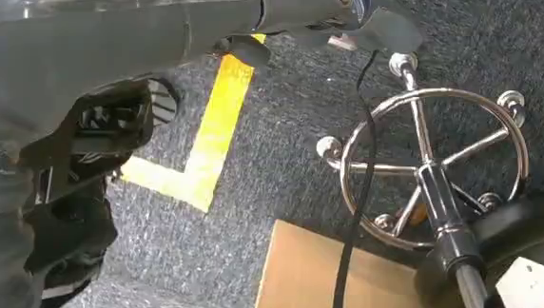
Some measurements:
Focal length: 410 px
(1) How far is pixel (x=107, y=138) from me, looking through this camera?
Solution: Approximately 34.3 centimeters.
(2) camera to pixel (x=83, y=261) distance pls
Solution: Depth: 43.3 centimeters.
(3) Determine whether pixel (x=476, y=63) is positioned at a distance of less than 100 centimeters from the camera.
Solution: yes
